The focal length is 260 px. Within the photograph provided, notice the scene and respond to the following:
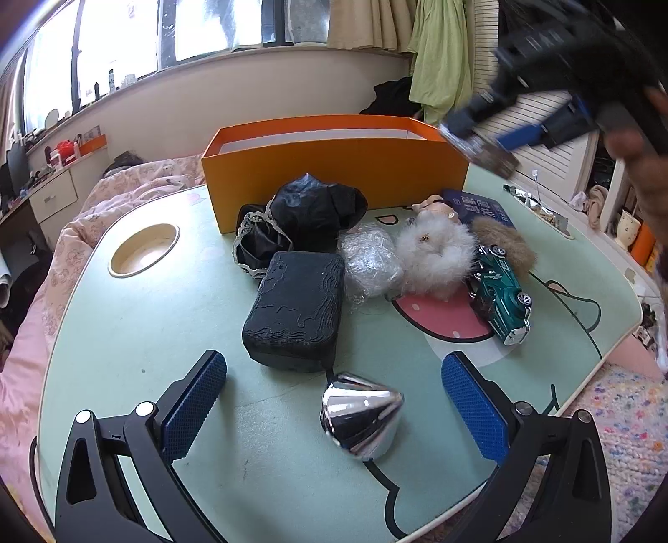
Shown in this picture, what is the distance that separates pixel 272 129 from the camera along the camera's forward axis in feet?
0.847

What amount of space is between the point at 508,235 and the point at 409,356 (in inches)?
4.60

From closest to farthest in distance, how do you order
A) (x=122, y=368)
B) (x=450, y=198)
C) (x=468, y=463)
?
1. (x=468, y=463)
2. (x=122, y=368)
3. (x=450, y=198)

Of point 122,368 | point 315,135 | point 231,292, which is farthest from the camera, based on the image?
point 315,135

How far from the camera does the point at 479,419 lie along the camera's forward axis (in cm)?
6.8

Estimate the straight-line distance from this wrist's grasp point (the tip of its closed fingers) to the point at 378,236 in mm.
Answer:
66

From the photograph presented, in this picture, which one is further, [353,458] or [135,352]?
[135,352]

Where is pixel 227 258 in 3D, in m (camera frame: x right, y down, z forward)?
(-0.079, -0.017, 0.183)

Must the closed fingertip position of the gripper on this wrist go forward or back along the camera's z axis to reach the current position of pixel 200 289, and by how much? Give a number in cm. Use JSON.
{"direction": "forward", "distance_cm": 2.6}

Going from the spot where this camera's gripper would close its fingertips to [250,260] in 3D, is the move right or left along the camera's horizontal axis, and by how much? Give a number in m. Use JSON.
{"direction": "left", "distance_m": 0.047}

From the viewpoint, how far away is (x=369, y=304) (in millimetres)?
146

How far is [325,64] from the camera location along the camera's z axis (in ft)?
3.375

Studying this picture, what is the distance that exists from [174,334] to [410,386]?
0.424ft

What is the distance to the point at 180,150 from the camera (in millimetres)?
1097

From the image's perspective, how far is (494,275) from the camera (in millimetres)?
124

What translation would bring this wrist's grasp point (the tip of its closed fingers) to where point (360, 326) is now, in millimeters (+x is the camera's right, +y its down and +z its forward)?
(15, -11, 3)

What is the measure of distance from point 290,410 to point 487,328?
0.377 ft

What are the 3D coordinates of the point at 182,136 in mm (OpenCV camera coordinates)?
(-810, -776, 1054)

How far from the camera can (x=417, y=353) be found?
120 mm

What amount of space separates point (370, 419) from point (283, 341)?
0.042 metres

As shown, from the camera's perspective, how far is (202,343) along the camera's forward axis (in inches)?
4.85

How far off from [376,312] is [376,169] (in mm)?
119

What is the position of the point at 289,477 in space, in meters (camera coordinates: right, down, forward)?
(-0.016, 0.075, 0.076)

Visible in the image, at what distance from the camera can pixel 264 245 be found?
144 mm

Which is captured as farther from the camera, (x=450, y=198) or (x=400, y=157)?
(x=450, y=198)

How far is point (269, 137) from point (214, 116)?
47.08 inches
